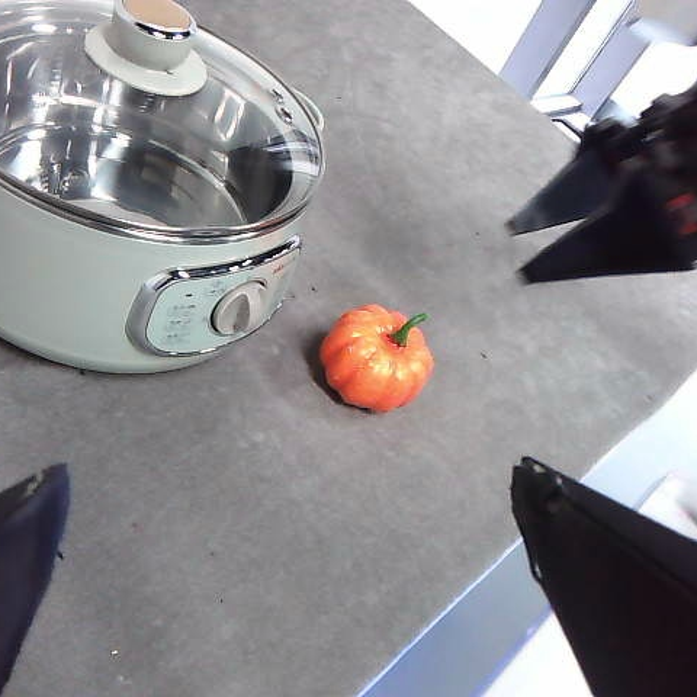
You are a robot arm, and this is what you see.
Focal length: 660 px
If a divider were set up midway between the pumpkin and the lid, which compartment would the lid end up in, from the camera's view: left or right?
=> Left.
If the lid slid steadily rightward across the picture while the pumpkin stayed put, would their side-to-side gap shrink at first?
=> Yes.
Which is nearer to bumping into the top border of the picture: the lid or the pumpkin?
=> The lid.
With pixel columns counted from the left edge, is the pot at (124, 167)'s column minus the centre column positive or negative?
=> Negative.
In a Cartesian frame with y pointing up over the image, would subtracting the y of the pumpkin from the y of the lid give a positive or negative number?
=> Positive.
